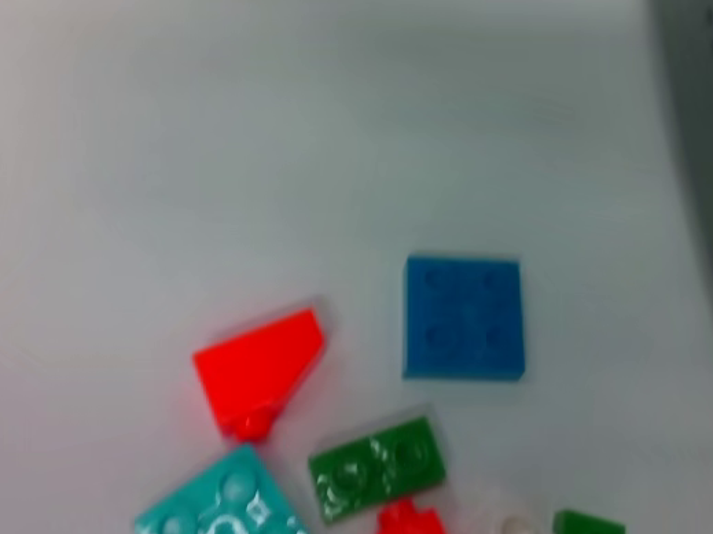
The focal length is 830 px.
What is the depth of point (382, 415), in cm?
21.1
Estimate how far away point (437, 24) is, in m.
0.26
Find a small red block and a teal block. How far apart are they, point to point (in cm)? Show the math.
Small red block: at (253, 371), depth ≈ 19.8 cm
Teal block: at (231, 512), depth ≈ 19.0 cm
Difference across the image ≈ 3.1 cm
Depth difference = 19.8 − 19.0 = 0.8 cm
Total distance = √(difference across the image² + depth difference²) = √(3.1² + 0.8²) = 3.2 cm
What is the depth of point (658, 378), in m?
0.22
